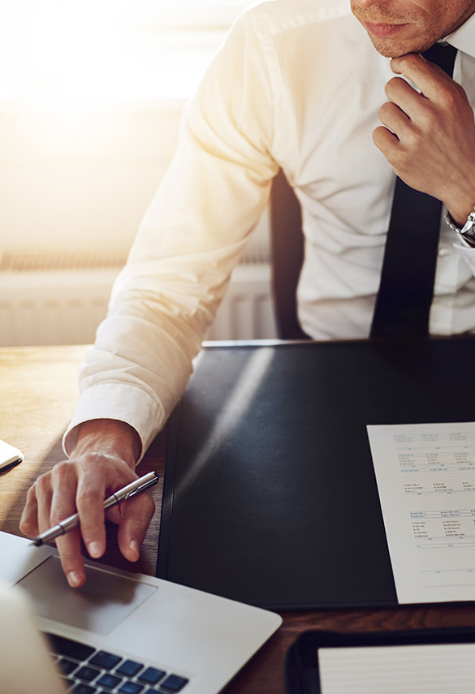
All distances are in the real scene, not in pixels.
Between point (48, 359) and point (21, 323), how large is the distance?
27.8 inches

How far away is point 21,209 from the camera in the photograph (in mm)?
1615

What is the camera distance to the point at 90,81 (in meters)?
1.60

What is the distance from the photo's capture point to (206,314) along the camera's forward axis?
3.38 ft

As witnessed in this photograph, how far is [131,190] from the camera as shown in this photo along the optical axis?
1595mm

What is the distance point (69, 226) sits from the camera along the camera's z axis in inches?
64.2

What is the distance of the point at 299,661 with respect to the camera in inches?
19.8

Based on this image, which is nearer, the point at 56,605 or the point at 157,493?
the point at 56,605

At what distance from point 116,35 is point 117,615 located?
1520 millimetres

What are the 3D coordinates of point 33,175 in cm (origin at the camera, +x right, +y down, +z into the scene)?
(-45, -38, 158)

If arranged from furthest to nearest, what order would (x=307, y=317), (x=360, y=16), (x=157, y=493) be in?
(x=307, y=317)
(x=360, y=16)
(x=157, y=493)

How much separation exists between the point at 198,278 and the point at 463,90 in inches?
16.9

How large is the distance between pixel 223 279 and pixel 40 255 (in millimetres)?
740

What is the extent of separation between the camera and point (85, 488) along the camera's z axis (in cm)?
64

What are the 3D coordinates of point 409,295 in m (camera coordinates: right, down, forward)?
(0.24, -0.07, 1.01)

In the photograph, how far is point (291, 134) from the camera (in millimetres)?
1049

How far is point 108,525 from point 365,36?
0.73 meters

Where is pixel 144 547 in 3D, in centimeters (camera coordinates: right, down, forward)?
(-8, 18, 64)

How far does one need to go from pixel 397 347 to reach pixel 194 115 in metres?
0.45

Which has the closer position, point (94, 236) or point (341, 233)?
point (341, 233)

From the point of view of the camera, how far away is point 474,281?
1038 millimetres

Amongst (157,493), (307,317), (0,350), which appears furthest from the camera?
(307,317)
